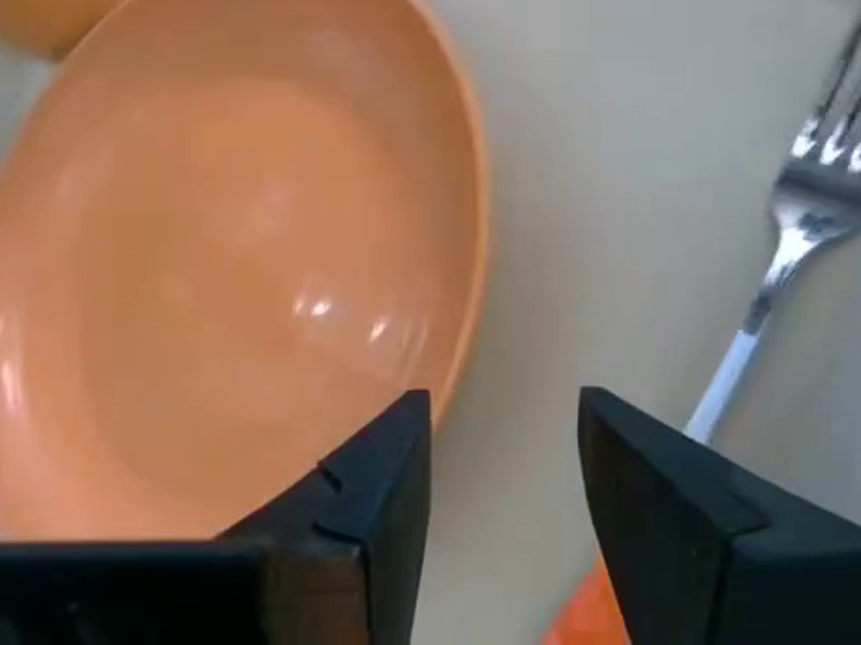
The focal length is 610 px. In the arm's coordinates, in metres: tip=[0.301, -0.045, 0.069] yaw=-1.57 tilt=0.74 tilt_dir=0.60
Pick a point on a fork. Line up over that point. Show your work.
Fork: at (841, 173)
Where the gripper would land: (609, 428)
Gap right in the picture ≈ 0.066 m
Gap up in the picture ≈ 0.065 m
Picture right, in the arm's axes = (cos(yaw), sin(yaw)) = (cos(-1.57), sin(-1.57)) = (0.001, -1.000)
Picture up, in the arm's axes = (-sin(yaw), cos(yaw)) = (1.000, 0.001)
Move = gap right · picture right + gap up · picture up = 0.066 · (0.001, -1.000) + 0.065 · (1.000, 0.001) = (0.065, -0.066) m
Target = tip + move = (0.301, -0.045) + (0.065, -0.066) = (0.366, -0.111) m
Length of the move = √(0.065² + (-0.066)²) = 0.093 m
Lined up to begin with (within 0.02 m)? 0.093 ≥ 0.02, so no
